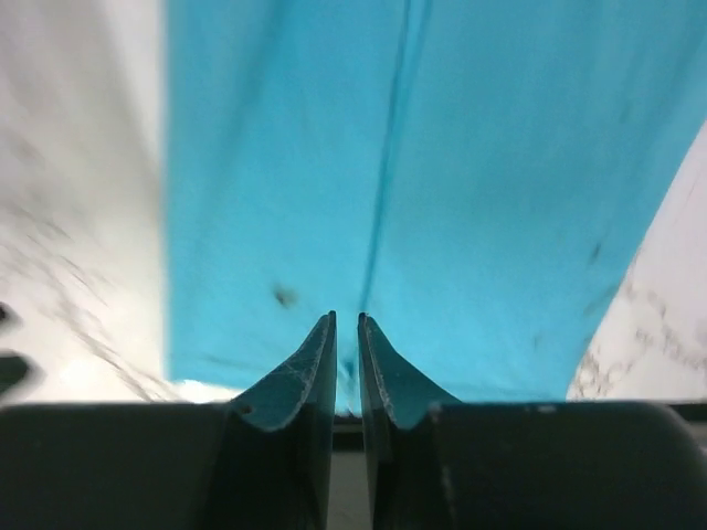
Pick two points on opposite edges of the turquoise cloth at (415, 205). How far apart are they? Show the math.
Physical size ≈ 21.8 cm
Opposite edges: (167, 205), (658, 205)
Size in pixels = 658 - 167 = 491 px
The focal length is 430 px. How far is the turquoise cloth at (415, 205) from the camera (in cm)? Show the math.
Depth = focal length × physical size / size in pixels = 430 × 21.8 / 491 = 19.1 cm
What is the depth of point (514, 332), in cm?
21.3
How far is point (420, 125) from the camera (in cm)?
17.0
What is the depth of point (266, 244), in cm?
20.3
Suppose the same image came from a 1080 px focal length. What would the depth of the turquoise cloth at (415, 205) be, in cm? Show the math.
Depth = focal length × physical size / size in pixels = 1080 × 21.8 / 491 = 48.0 cm
